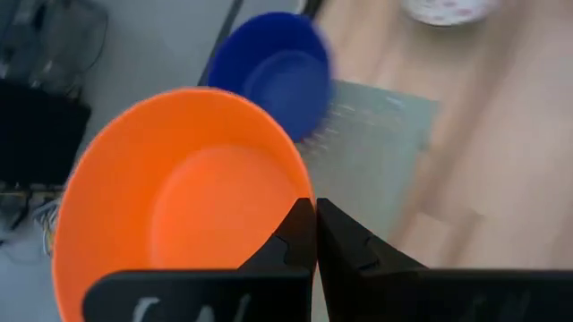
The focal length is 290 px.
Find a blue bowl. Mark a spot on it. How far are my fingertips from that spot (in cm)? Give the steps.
Where the fingertips would meet: pixel (315, 214), depth ≈ 11.0 cm
Blue bowl: pixel (269, 63), depth ≈ 27.9 cm
Ahead = object depth − fingertip depth = 27.9 − 11.0 = 16.9 cm
Right of the fingertips ≈ -2.9 cm
Down from the fingertips ≈ -11.5 cm
Straight-line distance = √(ahead² + right² + down²) = √(16.9² + (-2.9)² + (-11.5)²) = 20.6 cm
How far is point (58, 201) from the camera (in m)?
2.005
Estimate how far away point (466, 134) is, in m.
0.348
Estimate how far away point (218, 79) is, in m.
0.266
